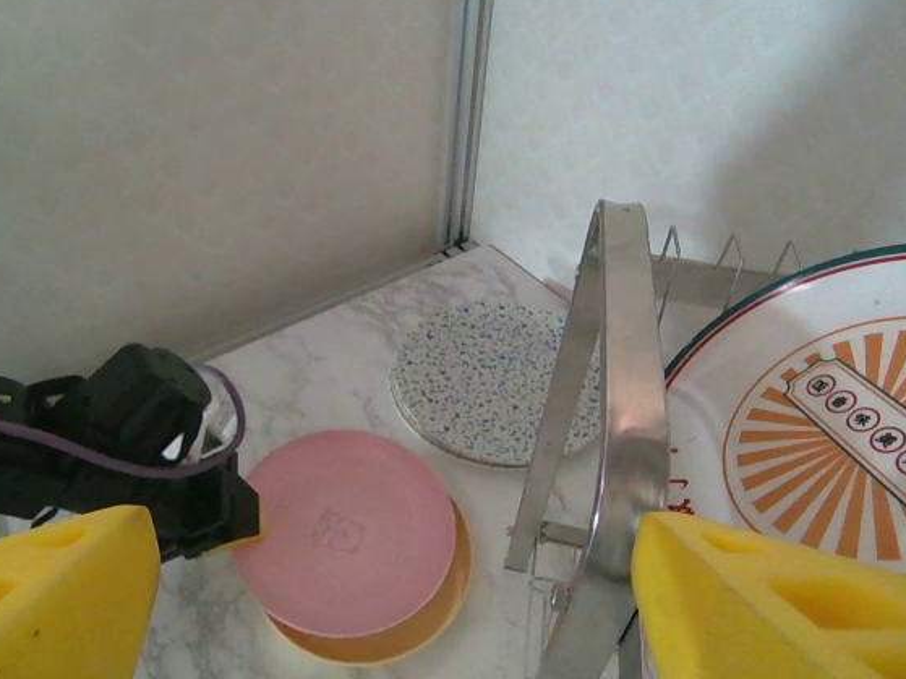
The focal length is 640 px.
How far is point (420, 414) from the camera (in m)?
0.70
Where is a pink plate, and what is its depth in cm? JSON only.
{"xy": [354, 553], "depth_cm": 55.7}
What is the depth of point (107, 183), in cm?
66.6
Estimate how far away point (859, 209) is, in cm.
52.1
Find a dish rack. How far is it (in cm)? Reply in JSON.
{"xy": [581, 621], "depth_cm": 21.1}
